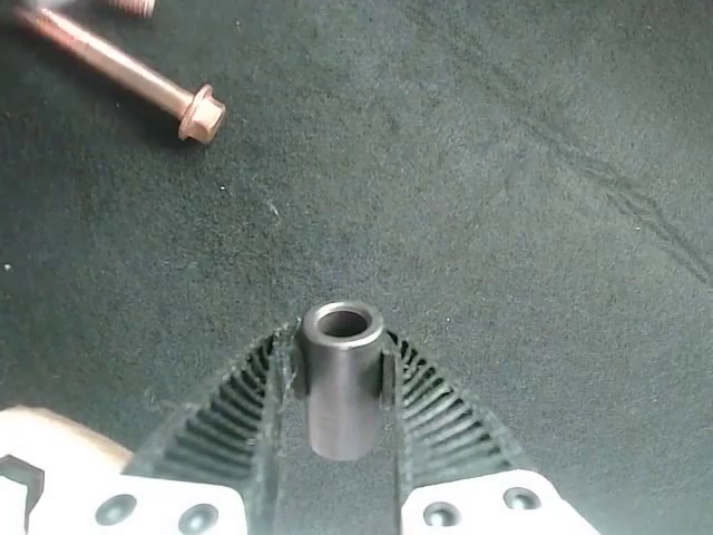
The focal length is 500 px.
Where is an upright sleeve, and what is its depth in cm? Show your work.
Location: (343, 402)
Edges: (343, 301), (343, 460)
Size in pixels = 460 - 301 = 159 px
Real size: about 4.1 cm
Depth = focal length * real size / size in pixels = 500 * 4.1 / 159 = 12.9 cm
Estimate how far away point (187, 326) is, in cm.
18.7
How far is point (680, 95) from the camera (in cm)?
28.7
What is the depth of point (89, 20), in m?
0.173
